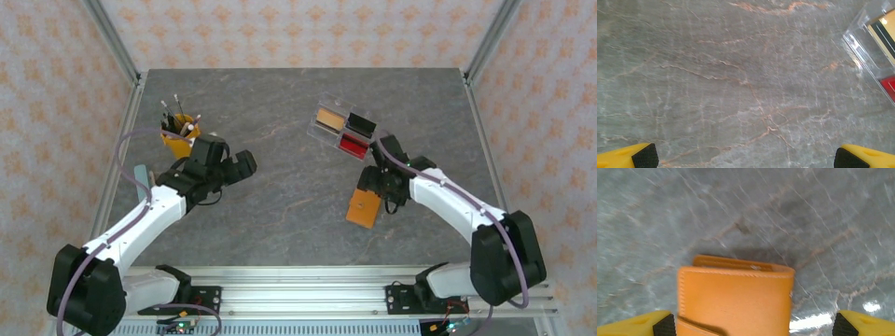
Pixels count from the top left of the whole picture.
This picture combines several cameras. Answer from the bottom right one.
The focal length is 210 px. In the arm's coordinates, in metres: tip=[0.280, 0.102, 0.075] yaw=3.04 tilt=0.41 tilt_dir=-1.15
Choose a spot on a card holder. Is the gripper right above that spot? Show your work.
Card holder: pixel (737, 312)
Spot straight below the gripper: (767, 288)
Offset right in the image ~ -0.020 m
Offset up in the image ~ -0.017 m
Image right, in the arm's axes = (cos(yaw), sin(yaw)) = (cos(3.04), sin(3.04)) = (-0.995, 0.101)
Image up, in the arm's axes = (-sin(yaw), cos(yaw)) = (-0.101, -0.995)
Move = offset right * image right + offset up * image up = -0.020 * (-0.995, 0.101) + (-0.017) * (-0.101, -0.995) = (0.022, 0.015) m
Goal = tip + move = (0.280, 0.102) + (0.022, 0.015) = (0.302, 0.117) m
Length of the move = sqrt(0.022**2 + 0.015**2) = 0.027 m
Lined up (within 0.02 m)? 0.027 >= 0.02, so no
